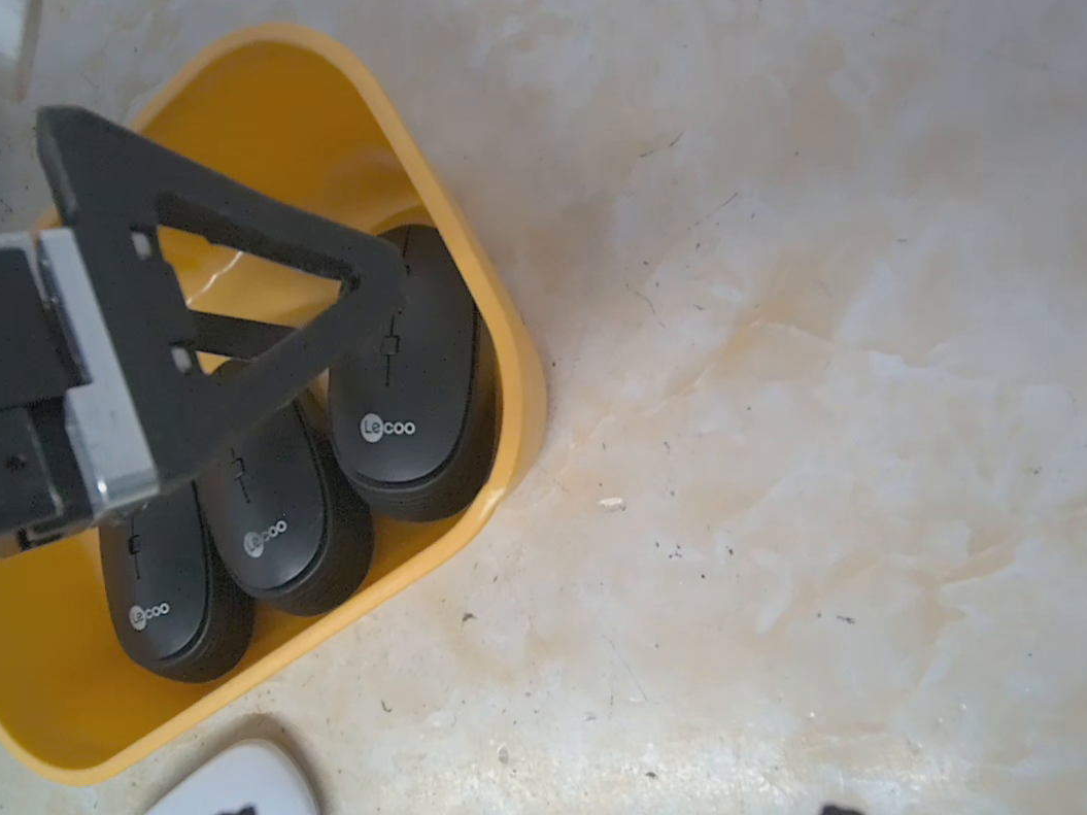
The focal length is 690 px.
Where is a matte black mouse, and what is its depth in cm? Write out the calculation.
Location: (179, 611)
Endpoints: (113, 625), (224, 568)
Apparent size = sqrt((224 - 113)**2 + (625 - 568)**2) = 125 px
True size ~ 4.7 cm
Depth = focal length * true size / apparent size = 690 * 4.7 / 125 = 25.9 cm
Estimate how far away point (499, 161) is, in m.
0.249
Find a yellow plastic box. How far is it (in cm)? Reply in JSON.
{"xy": [42, 654], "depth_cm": 25.7}
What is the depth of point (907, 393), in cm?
21.3
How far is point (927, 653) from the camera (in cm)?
21.5
